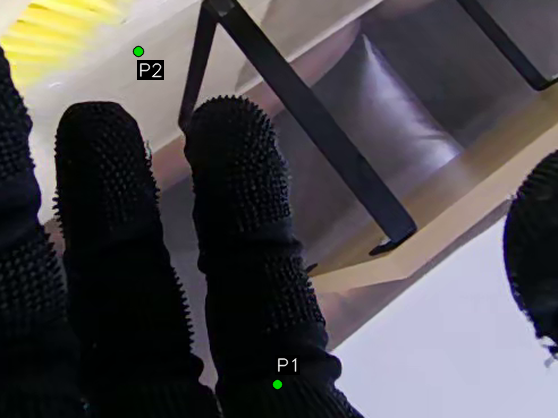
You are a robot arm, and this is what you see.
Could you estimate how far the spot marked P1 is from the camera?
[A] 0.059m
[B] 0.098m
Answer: [B]
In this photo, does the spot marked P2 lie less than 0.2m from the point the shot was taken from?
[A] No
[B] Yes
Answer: [A]
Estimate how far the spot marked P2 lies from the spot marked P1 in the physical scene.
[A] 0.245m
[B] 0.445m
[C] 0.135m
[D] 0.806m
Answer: [A]
